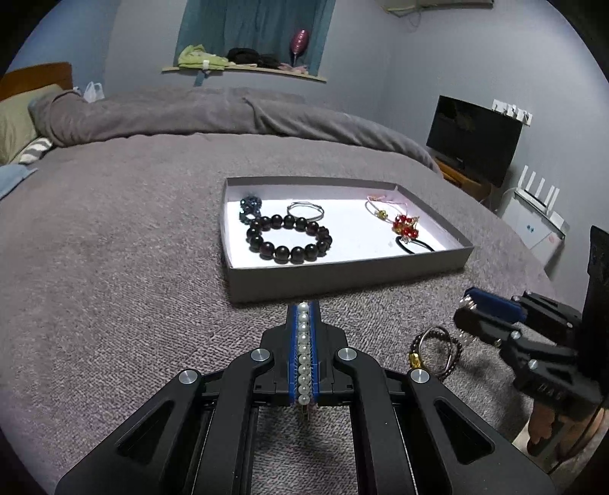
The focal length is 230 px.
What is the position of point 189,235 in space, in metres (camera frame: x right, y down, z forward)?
(-0.127, -0.018, 0.236)

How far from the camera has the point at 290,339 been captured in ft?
0.292

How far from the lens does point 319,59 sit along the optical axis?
1770 mm

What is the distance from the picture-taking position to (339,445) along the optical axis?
11.2 centimetres

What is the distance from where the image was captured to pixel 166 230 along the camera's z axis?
0.776 ft

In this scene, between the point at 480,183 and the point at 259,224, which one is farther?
the point at 480,183

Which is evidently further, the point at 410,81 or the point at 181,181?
the point at 410,81

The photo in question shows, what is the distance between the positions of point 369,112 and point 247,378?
2.807 meters

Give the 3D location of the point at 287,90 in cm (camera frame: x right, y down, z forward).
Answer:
(-17.3, -159.0, 192.0)

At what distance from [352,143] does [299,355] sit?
2.766 feet

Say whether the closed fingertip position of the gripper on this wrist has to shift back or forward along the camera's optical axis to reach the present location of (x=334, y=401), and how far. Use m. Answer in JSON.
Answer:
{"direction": "back", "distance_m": 0.064}

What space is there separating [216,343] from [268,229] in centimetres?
15.5

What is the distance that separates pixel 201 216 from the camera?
0.891ft

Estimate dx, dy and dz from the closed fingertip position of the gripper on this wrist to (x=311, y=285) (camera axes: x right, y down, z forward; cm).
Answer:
(0.6, -0.8, 5.3)

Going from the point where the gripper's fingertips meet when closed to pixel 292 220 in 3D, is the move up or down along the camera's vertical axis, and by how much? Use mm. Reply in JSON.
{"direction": "up", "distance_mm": 71}

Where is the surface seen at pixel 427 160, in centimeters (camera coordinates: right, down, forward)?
(53.5, -39.8, 86.6)

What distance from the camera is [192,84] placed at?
5.170 ft

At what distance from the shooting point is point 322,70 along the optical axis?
6.064ft

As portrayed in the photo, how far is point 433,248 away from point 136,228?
0.389m

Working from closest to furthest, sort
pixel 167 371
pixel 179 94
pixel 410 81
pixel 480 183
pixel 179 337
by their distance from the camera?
pixel 167 371 → pixel 179 337 → pixel 179 94 → pixel 480 183 → pixel 410 81

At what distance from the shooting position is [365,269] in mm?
191

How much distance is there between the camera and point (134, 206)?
26.7 centimetres

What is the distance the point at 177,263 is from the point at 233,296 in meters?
0.076

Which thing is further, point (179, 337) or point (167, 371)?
point (179, 337)

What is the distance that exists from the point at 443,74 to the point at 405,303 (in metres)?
2.181

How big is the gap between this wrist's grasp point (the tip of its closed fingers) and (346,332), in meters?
0.053

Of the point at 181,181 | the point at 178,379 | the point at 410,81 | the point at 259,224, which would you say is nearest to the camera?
the point at 178,379
